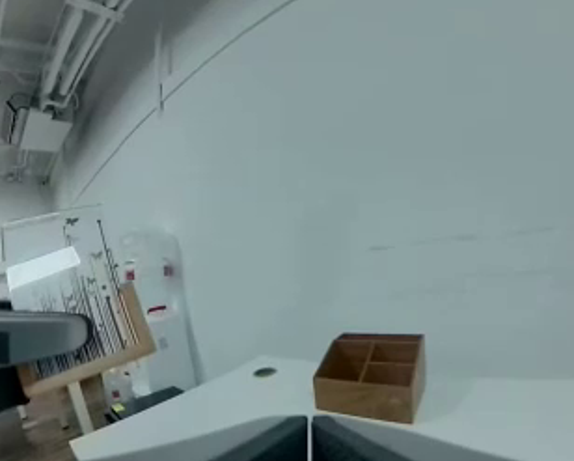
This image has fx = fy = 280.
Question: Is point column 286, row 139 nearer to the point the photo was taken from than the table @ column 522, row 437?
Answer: no

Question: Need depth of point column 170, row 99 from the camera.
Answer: 159.0 cm

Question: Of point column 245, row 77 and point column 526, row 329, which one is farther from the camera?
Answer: point column 245, row 77

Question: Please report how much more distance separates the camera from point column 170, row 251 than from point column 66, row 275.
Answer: 130.4 cm

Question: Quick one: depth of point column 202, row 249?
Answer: 136.7 cm

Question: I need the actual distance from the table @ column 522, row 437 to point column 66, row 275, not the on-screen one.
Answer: 59.9 cm

